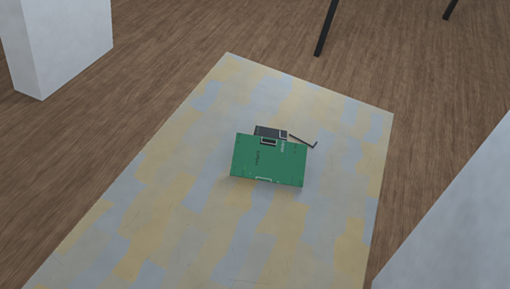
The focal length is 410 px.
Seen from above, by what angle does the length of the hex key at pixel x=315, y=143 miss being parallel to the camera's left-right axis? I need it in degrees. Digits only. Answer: 31
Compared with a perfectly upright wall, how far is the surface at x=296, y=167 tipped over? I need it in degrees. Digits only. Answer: 59
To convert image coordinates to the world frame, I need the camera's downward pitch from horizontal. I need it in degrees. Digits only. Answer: 43
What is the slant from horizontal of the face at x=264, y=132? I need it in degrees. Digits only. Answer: 0
